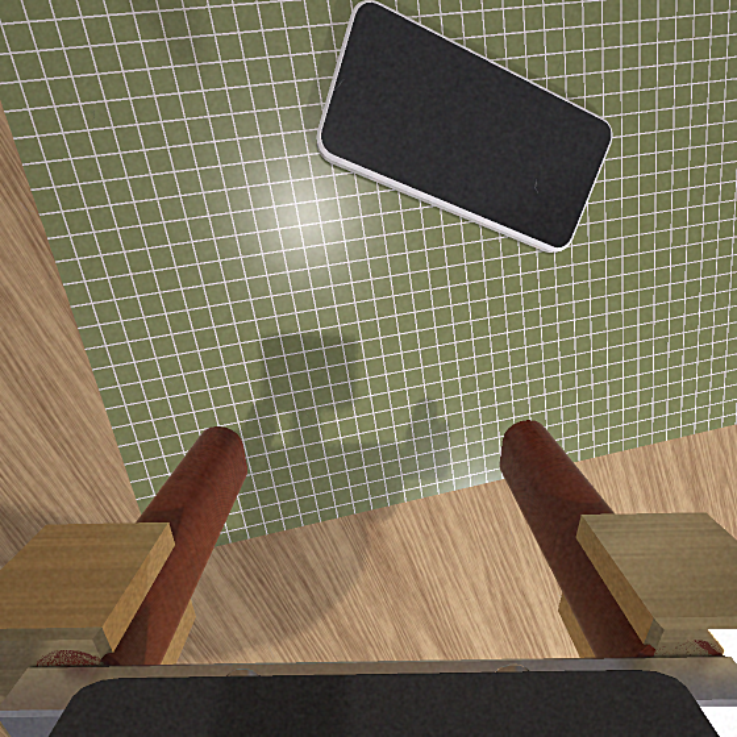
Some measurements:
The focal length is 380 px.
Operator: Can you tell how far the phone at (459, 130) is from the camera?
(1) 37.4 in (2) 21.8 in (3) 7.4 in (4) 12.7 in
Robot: 3
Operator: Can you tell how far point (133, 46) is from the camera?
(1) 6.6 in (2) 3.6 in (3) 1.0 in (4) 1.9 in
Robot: 1
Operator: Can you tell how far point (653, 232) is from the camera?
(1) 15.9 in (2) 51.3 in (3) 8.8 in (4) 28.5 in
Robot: 3
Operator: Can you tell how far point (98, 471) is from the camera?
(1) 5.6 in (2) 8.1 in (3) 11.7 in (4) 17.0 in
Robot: 2
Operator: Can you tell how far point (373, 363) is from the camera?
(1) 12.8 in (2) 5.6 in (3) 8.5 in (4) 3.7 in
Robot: 3
